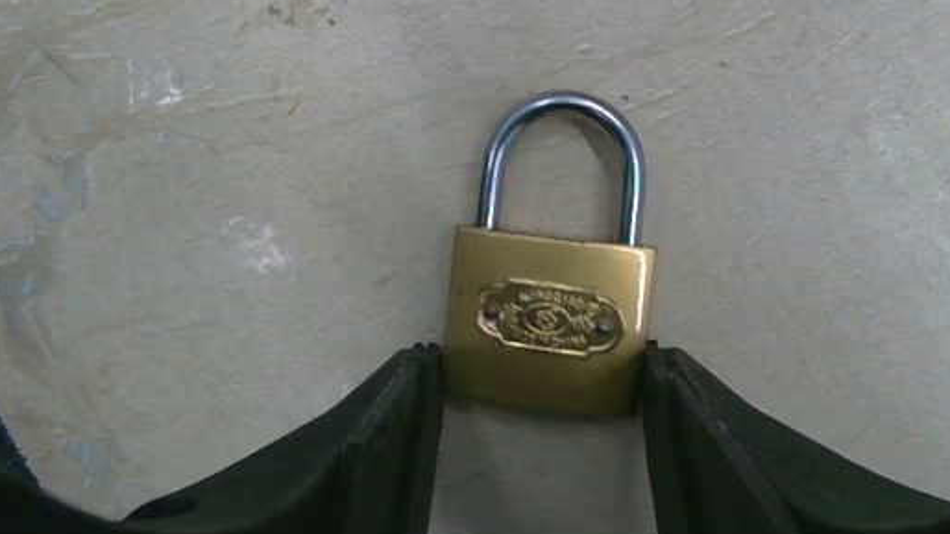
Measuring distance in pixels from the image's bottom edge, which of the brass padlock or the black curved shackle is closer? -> the brass padlock
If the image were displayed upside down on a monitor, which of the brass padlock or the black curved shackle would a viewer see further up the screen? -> the brass padlock
